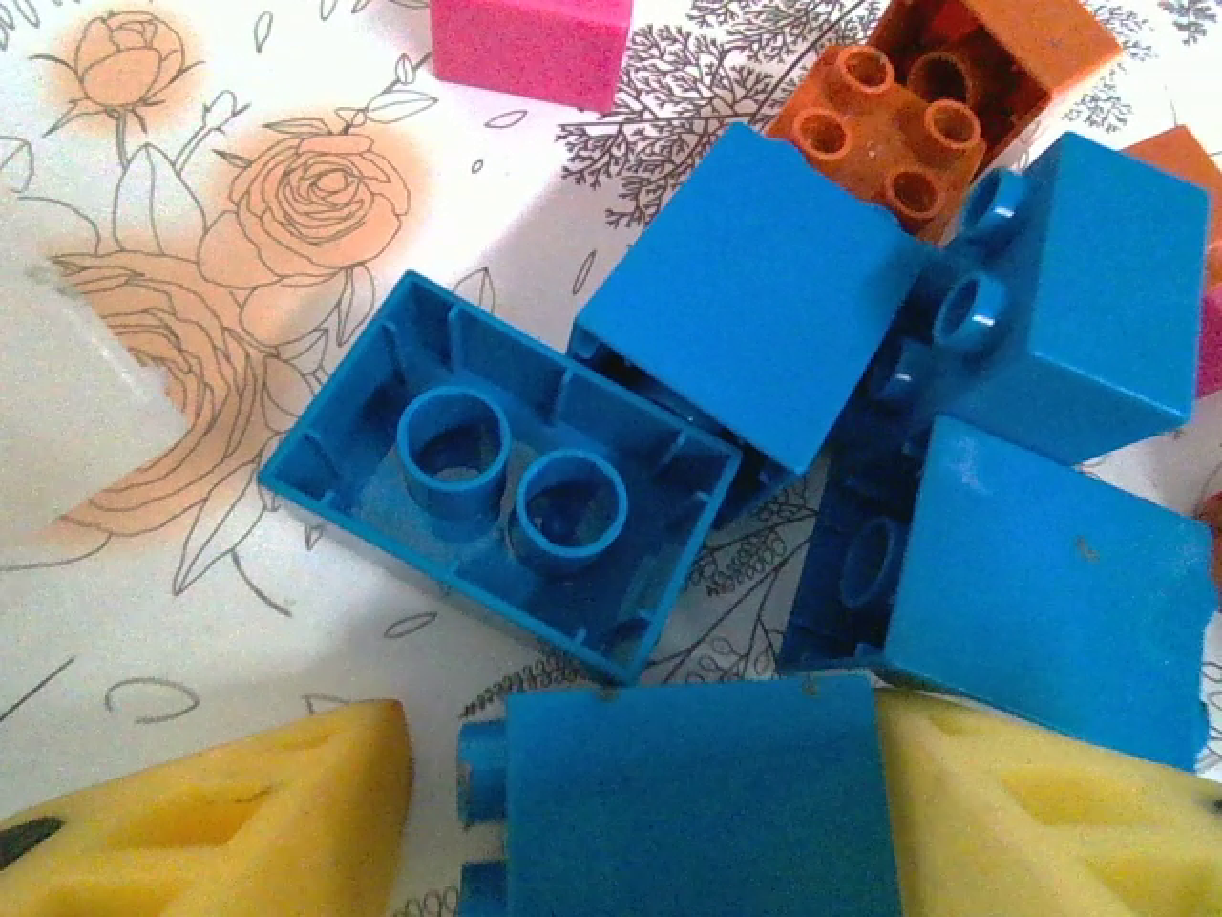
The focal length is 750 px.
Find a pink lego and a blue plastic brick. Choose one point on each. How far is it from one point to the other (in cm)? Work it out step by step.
Pink lego: at (537, 48), depth ≈ 12.2 cm
Blue plastic brick: at (499, 469), depth ≈ 8.8 cm
Offset in the image plane ≈ 6.9 cm
Depth offset = 12.2 − 8.8 = 3.4 cm
Distance = √(offset in the image plane² + depth offset²) = √(6.9² + 3.4²) = 7.7 cm
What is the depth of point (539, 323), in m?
0.12
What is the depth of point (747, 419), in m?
0.08
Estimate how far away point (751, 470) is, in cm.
9.6
